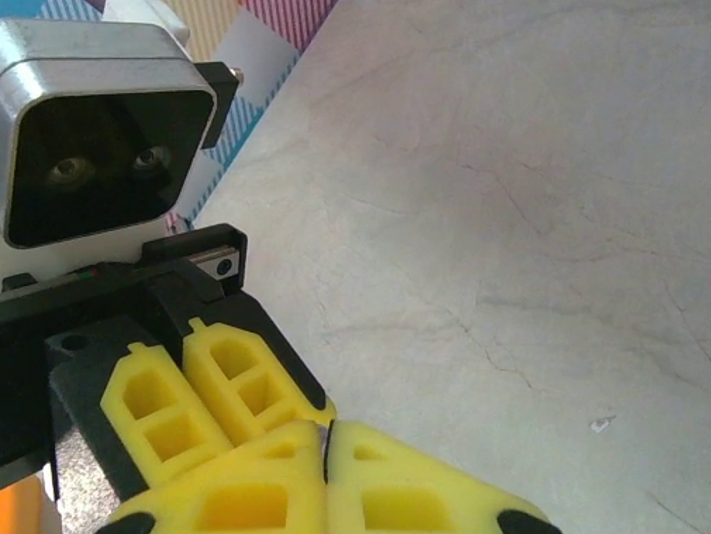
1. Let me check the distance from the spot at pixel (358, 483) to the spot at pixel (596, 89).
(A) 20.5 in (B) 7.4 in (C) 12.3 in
C
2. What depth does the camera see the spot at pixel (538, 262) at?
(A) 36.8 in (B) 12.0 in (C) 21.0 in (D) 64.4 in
B
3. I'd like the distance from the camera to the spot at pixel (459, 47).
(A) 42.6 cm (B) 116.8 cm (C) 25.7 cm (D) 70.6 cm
A
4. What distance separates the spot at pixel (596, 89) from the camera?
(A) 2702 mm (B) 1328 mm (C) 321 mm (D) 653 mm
C
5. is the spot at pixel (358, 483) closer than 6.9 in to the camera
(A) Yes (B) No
A
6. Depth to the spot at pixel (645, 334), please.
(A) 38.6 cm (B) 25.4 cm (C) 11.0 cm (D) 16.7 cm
B
